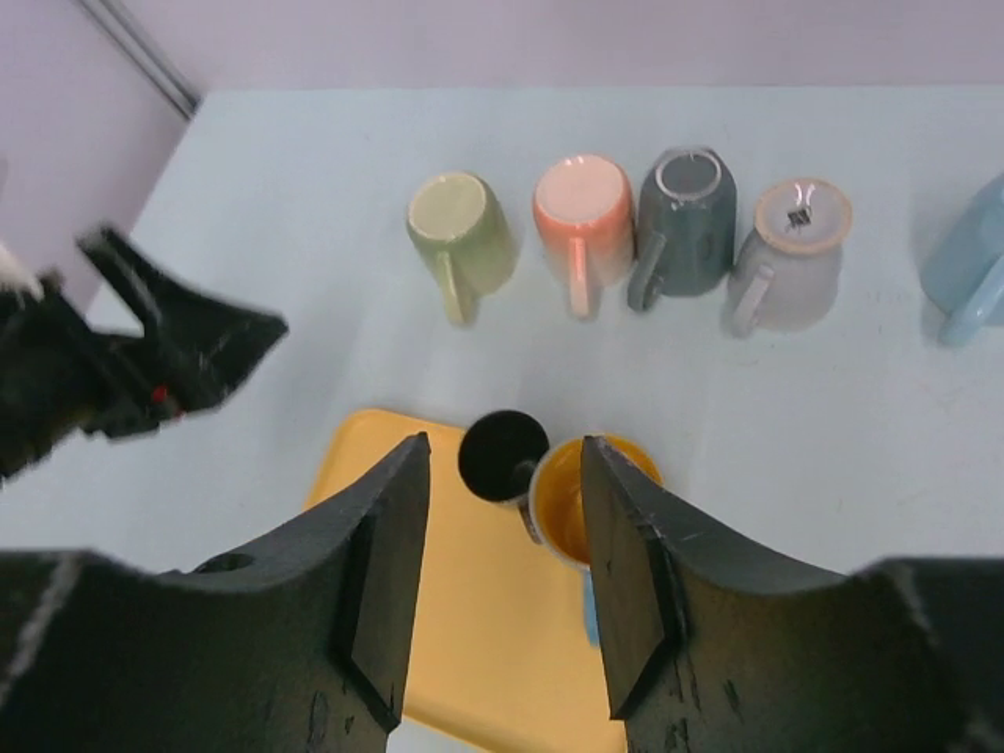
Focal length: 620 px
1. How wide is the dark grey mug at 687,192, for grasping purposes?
It's about 7.7cm across.
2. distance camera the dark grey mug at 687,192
About 44.8cm from the camera.
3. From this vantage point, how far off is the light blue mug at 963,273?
44.0cm, roughly.
